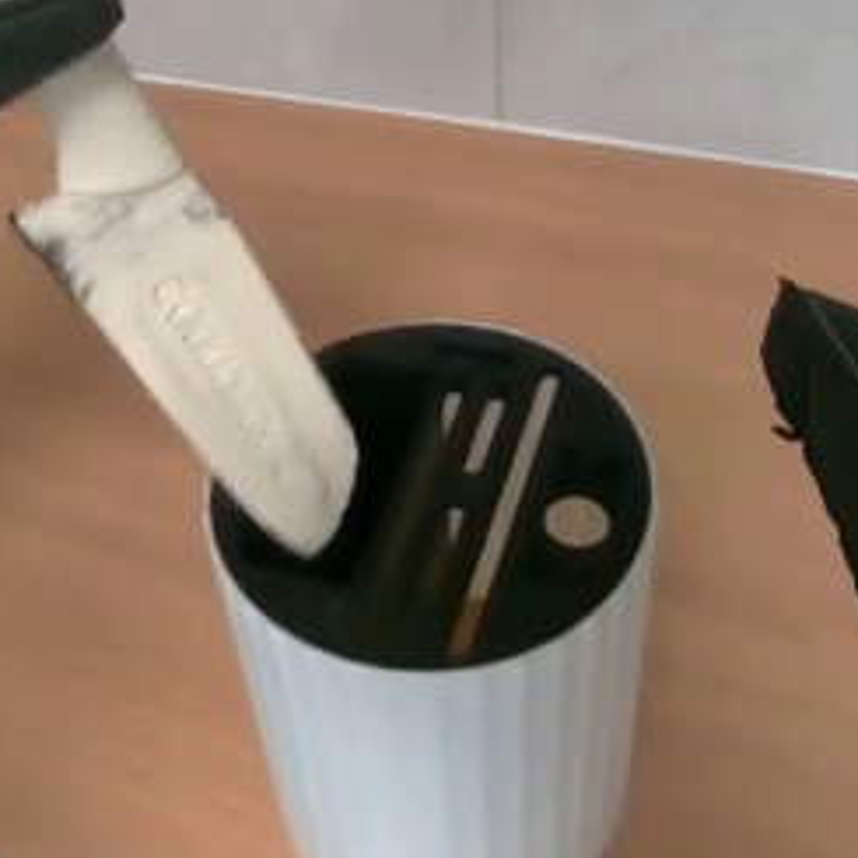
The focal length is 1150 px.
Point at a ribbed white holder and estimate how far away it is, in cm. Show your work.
Pixel: (450, 768)
Edges: (263, 740), (636, 705)
Size in pixels = √((636 - 263)² + (740 - 705)²) = 375 px
True size ≈ 12.8 cm
Depth = focal length · true size / size in pixels = 1150 · 12.8 / 375 = 39.3 cm
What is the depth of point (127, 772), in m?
0.54
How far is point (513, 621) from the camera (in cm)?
34.1
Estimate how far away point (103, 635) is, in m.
0.60
